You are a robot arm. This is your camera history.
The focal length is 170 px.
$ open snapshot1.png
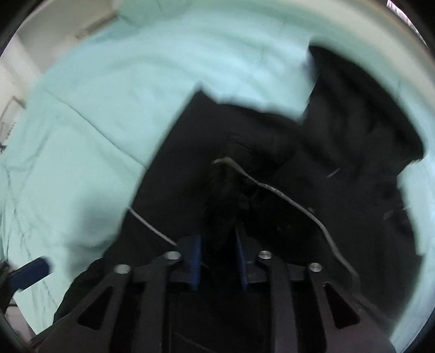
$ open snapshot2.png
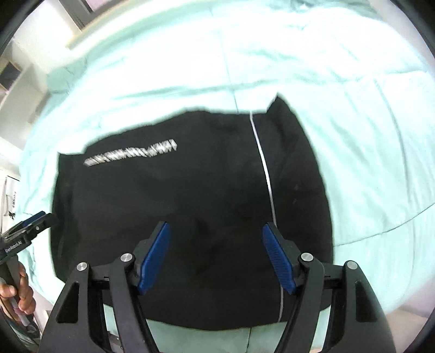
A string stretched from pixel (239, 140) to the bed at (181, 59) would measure 32.6 centimetres.
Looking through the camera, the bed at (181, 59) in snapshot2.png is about 34.9 centimetres away.
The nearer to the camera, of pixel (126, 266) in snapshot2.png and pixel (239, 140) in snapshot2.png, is pixel (126, 266) in snapshot2.png.
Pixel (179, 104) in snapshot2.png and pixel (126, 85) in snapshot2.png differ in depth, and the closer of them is pixel (179, 104) in snapshot2.png.
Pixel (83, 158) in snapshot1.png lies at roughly 20.8 centimetres from the camera.
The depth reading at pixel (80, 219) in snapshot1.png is 17.7 centimetres.
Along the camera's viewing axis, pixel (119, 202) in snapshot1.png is 19.4 centimetres out.
